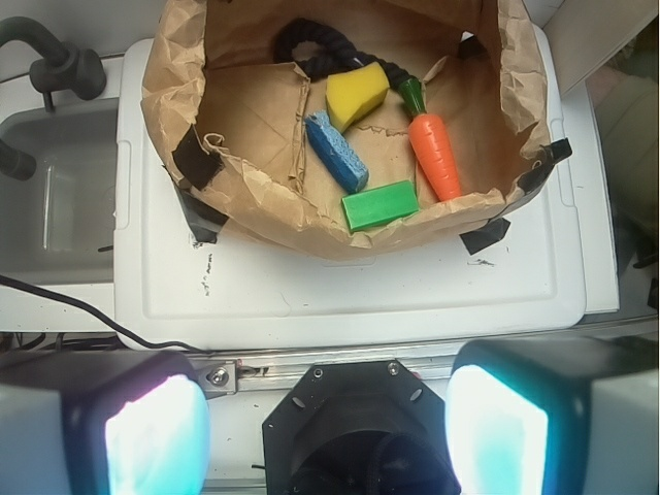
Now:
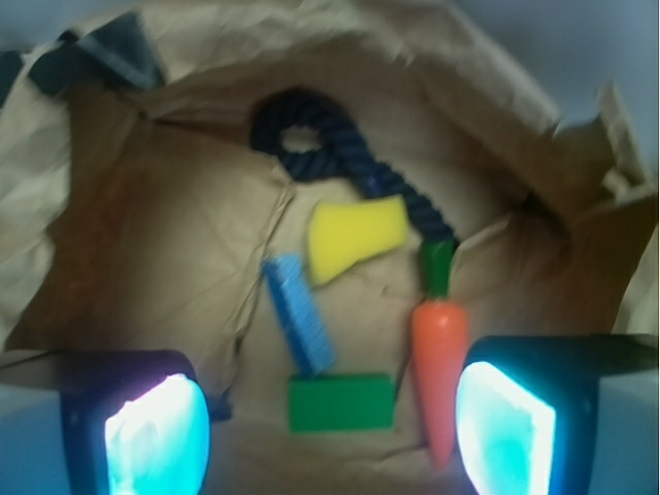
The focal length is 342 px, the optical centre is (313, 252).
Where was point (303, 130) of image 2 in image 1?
[305, 45]
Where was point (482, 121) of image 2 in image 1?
out of view
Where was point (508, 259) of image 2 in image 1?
[460, 89]
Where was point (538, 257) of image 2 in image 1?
[477, 79]
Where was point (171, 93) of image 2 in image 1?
[223, 38]
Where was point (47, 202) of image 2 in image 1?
[199, 56]
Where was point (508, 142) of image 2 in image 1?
[424, 0]
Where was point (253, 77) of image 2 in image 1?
[270, 16]
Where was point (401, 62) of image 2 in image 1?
out of view
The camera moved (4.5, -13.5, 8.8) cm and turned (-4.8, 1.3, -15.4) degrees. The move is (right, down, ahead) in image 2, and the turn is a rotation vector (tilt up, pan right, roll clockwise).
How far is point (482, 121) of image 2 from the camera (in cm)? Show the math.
Same point in image 1: out of view, so can't triangulate
Depth ≈ 14.2 cm
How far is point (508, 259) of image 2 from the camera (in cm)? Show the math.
Same point in image 1: (460, 89)
Lens distortion: small
Corrected for the turn = (460, 89) rotated by (4.8, -1.3, 15.4) degrees = (499, 101)
Parallax in y = 101 - 259 = -158 px
Pixels from centre = 101 - 252 = -151 px
Depth = (focal length × move down - pixels from centre × move ahead) / parallax = (342 × (-13.5) - (-151) × 8.8) / (-158) = (-4617 - (-1328.8)) / (-158) = -3288.2 / (-158) = 20.8 cm
